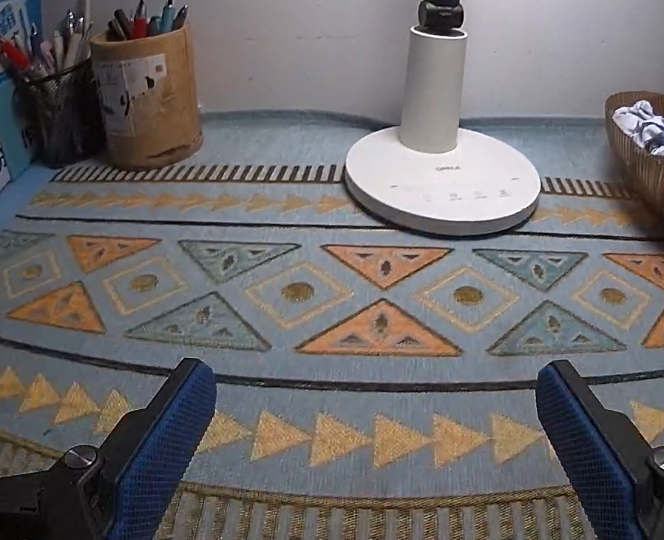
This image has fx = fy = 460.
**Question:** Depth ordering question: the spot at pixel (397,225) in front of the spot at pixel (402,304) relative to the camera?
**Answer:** No.

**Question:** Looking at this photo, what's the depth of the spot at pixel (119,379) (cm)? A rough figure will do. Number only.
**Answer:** 22

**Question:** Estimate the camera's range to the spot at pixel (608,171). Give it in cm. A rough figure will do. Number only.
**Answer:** 38

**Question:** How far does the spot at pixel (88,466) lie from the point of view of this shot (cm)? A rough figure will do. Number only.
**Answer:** 7

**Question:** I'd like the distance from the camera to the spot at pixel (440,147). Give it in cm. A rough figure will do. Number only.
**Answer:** 36

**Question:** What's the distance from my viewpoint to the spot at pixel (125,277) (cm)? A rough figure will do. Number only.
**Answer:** 28

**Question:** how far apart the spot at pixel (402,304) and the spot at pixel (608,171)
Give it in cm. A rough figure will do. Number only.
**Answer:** 28

